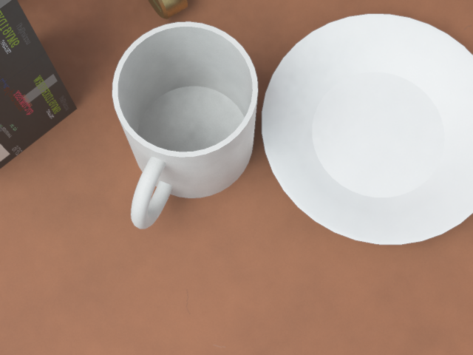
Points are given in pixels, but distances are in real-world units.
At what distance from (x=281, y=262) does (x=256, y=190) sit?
52 mm

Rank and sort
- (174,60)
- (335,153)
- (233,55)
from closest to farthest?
(233,55) → (174,60) → (335,153)

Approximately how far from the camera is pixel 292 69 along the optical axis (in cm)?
50.9

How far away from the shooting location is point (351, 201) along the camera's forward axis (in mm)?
495

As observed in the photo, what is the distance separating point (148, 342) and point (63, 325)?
56mm

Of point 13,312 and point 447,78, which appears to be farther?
point 447,78

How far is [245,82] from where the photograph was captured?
456 mm

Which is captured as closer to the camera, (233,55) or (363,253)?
(233,55)

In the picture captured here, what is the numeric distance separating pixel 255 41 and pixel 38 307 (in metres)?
0.238

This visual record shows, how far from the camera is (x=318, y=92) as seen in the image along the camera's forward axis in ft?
1.699

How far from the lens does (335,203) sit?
491mm

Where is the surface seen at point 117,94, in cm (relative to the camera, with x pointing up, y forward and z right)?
(4.8, 42.3, -6.8)

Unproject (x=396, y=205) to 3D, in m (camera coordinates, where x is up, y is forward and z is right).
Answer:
(-0.019, 0.495, 0.107)

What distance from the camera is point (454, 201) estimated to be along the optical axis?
0.487 metres

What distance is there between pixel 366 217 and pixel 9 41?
247 mm

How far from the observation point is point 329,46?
51.6cm

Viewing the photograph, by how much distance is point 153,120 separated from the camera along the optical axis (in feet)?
1.685
